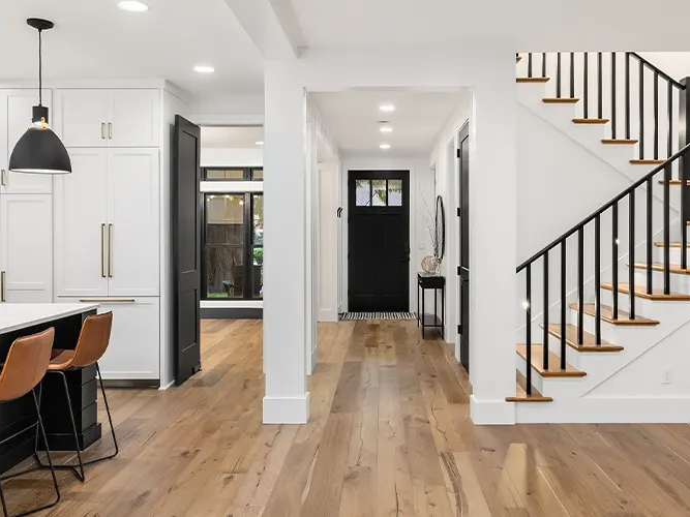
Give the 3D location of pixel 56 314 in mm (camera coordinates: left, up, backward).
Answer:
(1545, -303, -3431)

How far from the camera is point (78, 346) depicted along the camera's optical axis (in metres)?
3.34

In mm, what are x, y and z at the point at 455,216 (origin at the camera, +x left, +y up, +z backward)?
(-1201, 453, -6716)

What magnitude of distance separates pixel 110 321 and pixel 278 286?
1116 mm

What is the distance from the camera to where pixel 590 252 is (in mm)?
5239

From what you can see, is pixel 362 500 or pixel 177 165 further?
pixel 177 165

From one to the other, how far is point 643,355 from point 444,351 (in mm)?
2923

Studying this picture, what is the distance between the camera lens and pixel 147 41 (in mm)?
4177

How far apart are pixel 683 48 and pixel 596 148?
118 cm

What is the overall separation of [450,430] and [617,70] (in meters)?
3.90

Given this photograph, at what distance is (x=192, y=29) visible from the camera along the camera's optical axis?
3925 millimetres

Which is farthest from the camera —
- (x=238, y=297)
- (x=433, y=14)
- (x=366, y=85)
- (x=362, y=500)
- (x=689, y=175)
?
(x=238, y=297)

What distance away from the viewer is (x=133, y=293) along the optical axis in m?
5.22

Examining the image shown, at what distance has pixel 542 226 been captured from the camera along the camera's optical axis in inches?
205

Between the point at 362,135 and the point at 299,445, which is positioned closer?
the point at 299,445

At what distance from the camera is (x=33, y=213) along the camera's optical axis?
17.1ft

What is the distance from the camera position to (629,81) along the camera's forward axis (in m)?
5.57

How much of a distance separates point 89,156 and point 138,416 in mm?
2175

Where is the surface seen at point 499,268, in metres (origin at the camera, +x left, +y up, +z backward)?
(-1.02, -0.06, -4.08)

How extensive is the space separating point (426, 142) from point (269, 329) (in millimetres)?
4612

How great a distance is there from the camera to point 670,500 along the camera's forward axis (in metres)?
2.84

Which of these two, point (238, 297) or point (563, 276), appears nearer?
point (563, 276)

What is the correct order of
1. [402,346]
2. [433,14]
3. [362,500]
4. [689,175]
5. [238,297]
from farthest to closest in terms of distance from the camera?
[238,297]
[402,346]
[689,175]
[433,14]
[362,500]
